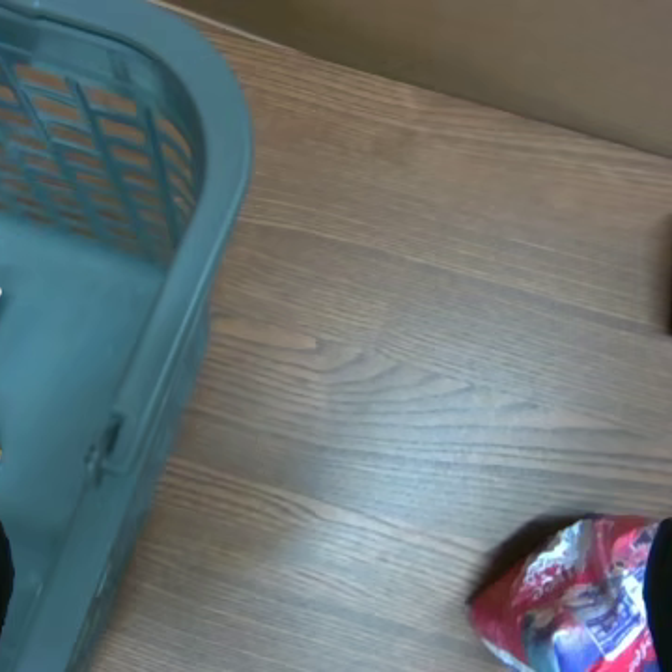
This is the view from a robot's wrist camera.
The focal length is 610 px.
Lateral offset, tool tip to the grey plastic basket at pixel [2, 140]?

left by 0.185 m

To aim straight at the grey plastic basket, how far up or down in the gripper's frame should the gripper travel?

up by 0.020 m

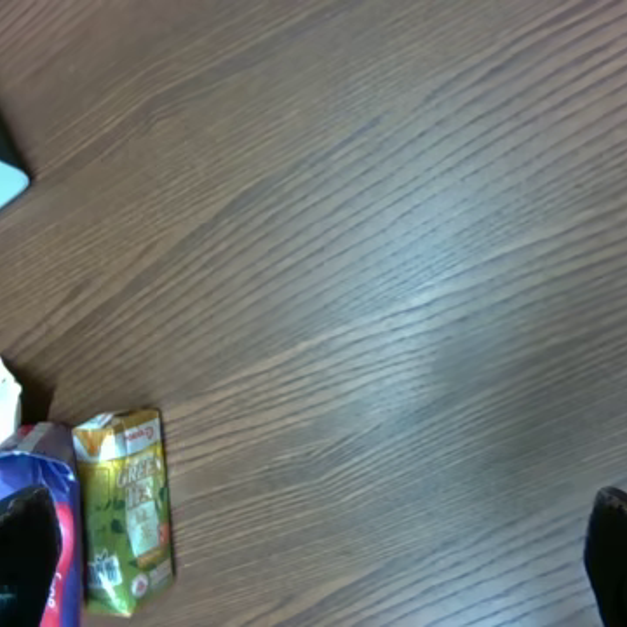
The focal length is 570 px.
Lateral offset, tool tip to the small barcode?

left by 0.145 m

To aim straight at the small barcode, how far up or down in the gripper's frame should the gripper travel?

down by 0.249 m

